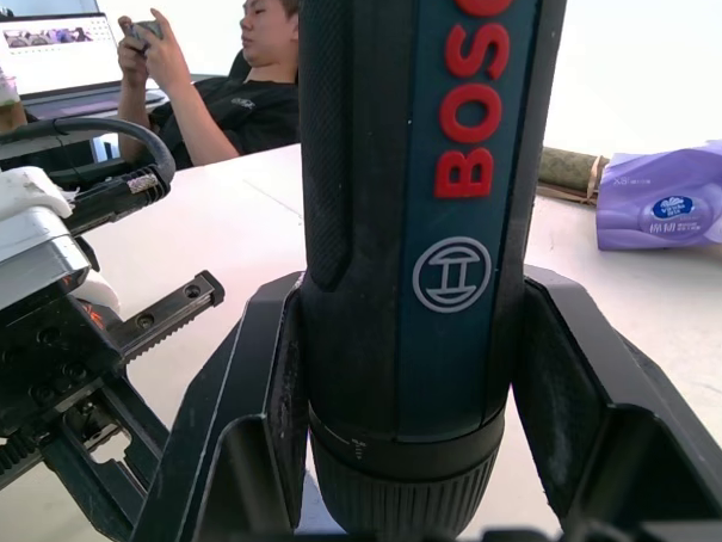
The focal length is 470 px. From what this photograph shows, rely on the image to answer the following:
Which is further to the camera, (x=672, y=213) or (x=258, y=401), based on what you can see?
(x=672, y=213)

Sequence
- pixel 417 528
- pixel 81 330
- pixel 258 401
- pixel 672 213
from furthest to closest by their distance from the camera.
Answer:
pixel 672 213 → pixel 81 330 → pixel 417 528 → pixel 258 401

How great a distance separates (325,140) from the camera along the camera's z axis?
0.064 metres

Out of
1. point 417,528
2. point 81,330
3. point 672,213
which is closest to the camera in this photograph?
point 417,528

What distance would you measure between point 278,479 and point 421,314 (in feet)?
0.098

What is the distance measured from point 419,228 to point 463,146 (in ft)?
0.040

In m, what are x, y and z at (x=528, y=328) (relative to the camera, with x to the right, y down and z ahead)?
(0.027, 0.009, 0.076)

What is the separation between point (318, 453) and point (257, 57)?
111.3cm

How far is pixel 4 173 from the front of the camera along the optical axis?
9.9 centimetres

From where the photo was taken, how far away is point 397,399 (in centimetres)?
7.4

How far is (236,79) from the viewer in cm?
106.3

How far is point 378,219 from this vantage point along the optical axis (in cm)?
6.3

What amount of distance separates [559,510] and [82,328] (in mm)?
137

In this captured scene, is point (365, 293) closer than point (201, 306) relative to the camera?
Yes

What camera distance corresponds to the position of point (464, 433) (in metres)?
0.078

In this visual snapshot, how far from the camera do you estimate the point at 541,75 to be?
0.062 meters

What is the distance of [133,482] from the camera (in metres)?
0.134

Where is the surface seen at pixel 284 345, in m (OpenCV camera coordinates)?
(-0.011, 0.011, 0.068)

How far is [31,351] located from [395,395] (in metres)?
0.119

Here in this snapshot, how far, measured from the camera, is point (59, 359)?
0.138 meters

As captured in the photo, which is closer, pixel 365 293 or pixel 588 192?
pixel 365 293

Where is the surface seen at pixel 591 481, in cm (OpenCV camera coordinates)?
(3.0, 2.8, 6.2)

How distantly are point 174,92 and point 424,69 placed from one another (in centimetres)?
96.0
